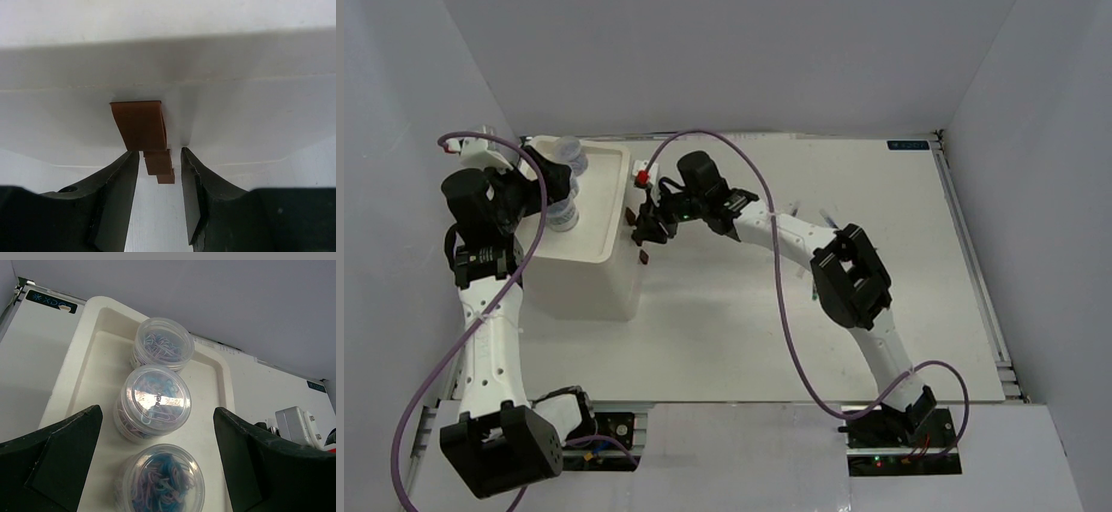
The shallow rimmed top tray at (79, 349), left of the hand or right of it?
I'd say left.

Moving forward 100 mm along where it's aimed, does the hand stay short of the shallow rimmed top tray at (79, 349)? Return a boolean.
false

